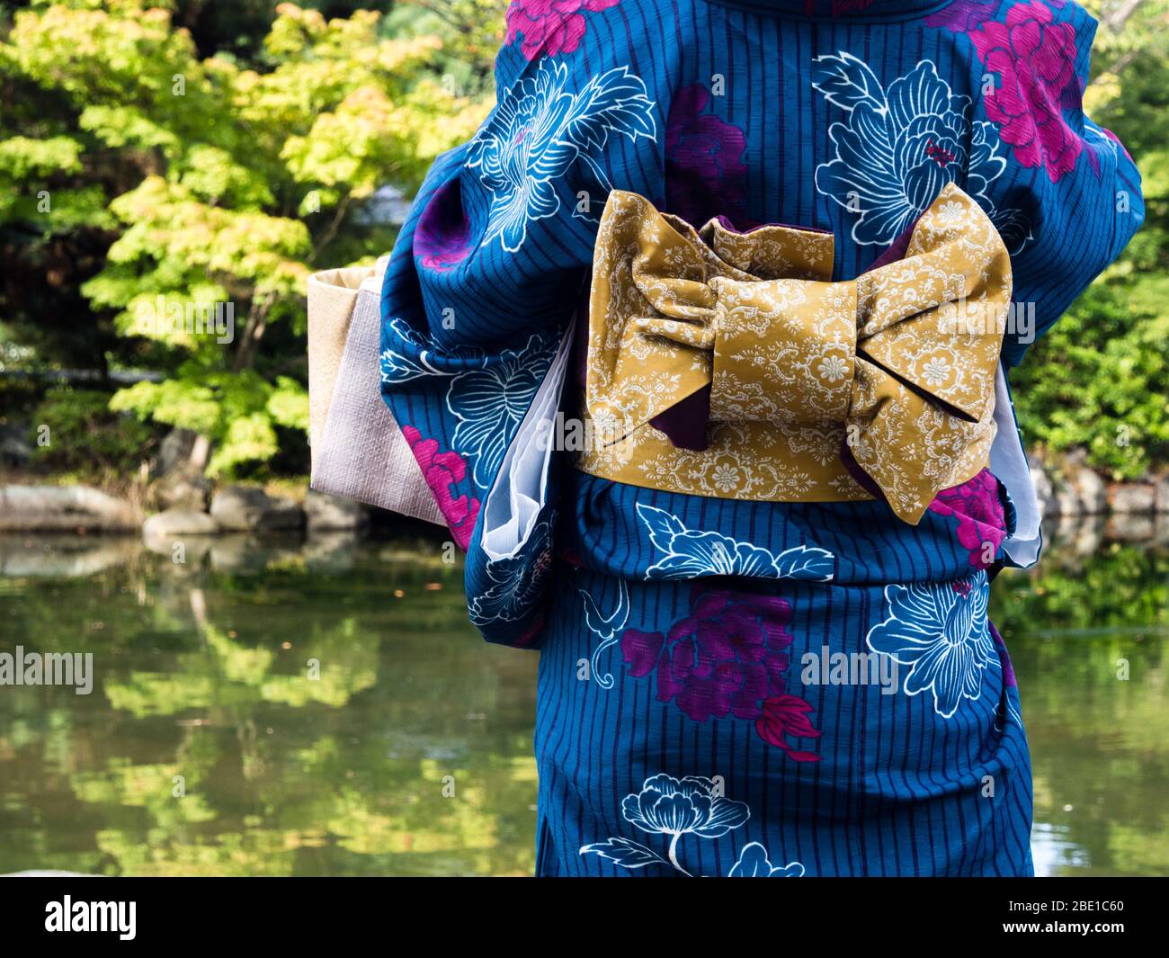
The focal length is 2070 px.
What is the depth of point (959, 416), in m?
1.38
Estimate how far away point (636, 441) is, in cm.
142.7
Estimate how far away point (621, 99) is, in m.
1.38
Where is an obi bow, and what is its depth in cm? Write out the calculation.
Position in the image: (803, 338)
Opposite edges: (589, 310), (996, 362)
Span in pixels = sqrt((996 - 589)**2 + (362 - 310)**2) = 410 px
Actual span ~ 27.2 cm
Distance from the camera = focal length * actual span / span in pixels = 2070 * 27.2 / 410 = 137.3 cm
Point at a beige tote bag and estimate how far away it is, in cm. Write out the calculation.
Position in the image: (355, 399)
Opposite edges: (327, 271), (379, 506)
Span in pixels = sqrt((379 - 327)**2 + (506 - 271)**2) = 241 px
Actual span ~ 18.5 cm
Distance from the camera = focal length * actual span / span in pixels = 2070 * 18.5 / 241 = 158.9 cm
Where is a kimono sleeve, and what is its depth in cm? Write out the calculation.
Position in the image: (511, 300)
Opposite edges: (483, 633), (572, 15)
Span in pixels = sqrt((572 - 483)**2 + (633 - 15)**2) = 624 px
Actual span ~ 44.3 cm
Distance from the camera = focal length * actual span / span in pixels = 2070 * 44.3 / 624 = 147.0 cm
